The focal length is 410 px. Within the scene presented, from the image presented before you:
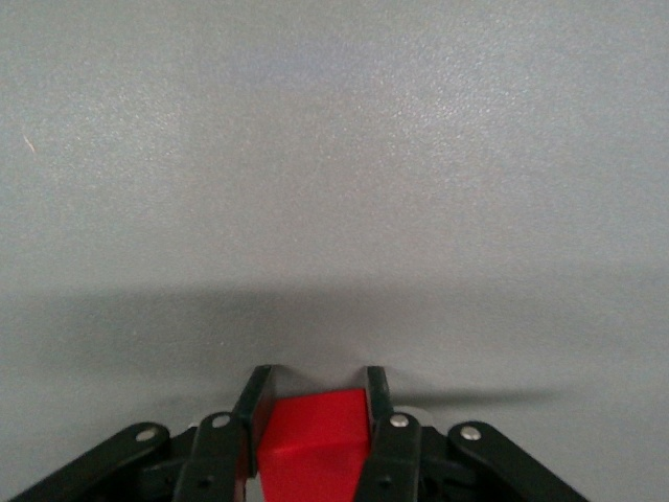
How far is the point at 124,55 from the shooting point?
0.482ft

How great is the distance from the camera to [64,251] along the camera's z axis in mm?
152

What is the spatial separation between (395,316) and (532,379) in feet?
0.193

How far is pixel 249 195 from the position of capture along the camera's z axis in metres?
0.150

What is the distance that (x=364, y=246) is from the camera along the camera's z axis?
0.497 ft

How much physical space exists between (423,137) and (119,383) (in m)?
0.149

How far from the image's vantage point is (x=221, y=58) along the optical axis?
0.147 meters

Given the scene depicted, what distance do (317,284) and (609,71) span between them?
0.133m

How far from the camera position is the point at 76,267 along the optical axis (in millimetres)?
153

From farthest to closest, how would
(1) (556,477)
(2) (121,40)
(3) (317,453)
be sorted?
(2) (121,40) → (3) (317,453) → (1) (556,477)

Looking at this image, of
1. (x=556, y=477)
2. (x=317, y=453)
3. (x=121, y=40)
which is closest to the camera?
(x=556, y=477)

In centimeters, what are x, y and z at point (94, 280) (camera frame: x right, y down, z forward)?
(-9.3, 1.1, 15.3)

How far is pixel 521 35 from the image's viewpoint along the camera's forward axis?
14.6cm

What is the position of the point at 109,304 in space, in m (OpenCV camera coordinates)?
(-0.087, 0.020, 0.154)

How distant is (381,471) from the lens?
0.088 meters

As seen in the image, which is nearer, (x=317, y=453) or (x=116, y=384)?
(x=317, y=453)

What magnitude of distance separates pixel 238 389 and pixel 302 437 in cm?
4.2

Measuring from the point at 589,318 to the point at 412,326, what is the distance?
0.068 m

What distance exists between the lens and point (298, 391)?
6.13 inches

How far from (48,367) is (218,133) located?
0.368 ft

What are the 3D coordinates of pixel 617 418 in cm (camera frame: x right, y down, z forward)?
(10.9, 6.5, 15.6)

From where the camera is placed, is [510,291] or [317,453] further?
[510,291]
